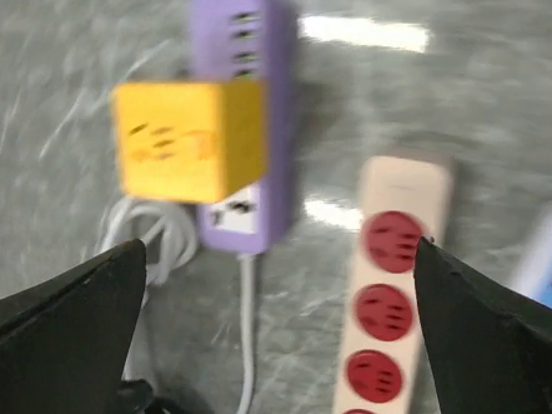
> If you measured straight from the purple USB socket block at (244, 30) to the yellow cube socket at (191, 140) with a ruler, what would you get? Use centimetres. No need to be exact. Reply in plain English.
The estimated distance from the yellow cube socket at (191, 140) to the purple USB socket block at (244, 30) is 8 cm.
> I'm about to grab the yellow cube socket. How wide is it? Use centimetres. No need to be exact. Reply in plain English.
The yellow cube socket is approximately 8 cm in width.
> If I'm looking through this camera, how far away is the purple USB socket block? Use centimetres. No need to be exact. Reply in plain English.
The depth of the purple USB socket block is 28 cm.
